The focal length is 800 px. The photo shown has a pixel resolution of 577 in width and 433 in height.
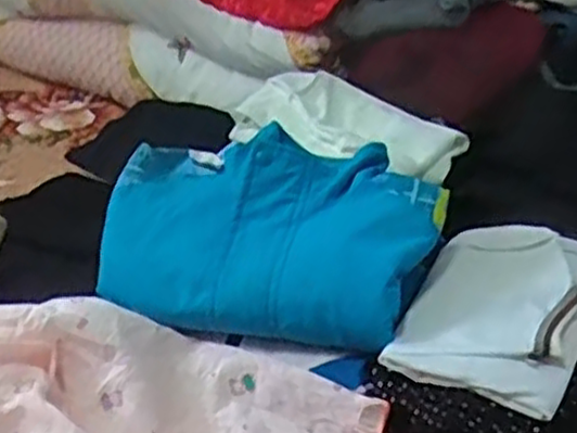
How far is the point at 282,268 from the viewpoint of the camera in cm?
69.6

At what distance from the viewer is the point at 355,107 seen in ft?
3.182

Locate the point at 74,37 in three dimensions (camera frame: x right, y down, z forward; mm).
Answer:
(-333, -278, 1244)

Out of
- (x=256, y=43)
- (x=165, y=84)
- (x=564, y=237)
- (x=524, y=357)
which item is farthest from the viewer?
(x=165, y=84)

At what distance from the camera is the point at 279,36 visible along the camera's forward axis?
104.8cm

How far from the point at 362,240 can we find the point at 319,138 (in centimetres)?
21.5

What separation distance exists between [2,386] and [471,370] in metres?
0.373

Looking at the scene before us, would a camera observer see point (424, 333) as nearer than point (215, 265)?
Yes

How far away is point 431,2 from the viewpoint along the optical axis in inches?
39.06

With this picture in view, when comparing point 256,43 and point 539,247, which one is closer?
point 539,247

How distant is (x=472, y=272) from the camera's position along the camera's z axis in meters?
0.727

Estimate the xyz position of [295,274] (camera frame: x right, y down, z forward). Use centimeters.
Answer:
(0.6, 5.0, 69.2)

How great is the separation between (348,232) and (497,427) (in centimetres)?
20.8

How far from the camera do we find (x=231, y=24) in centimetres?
107.5

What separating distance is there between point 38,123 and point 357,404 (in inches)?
30.21

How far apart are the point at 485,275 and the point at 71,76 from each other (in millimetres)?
817

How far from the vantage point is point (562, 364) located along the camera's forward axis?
0.597 metres

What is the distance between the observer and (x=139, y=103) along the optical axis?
119.6 cm

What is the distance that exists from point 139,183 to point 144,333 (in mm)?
154

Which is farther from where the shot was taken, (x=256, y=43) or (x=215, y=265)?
(x=256, y=43)

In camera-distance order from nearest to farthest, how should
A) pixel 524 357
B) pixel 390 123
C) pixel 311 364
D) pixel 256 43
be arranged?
pixel 524 357, pixel 311 364, pixel 390 123, pixel 256 43

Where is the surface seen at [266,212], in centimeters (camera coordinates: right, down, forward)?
(-2.0, -0.4, 73.3)

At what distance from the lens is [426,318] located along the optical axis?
672mm
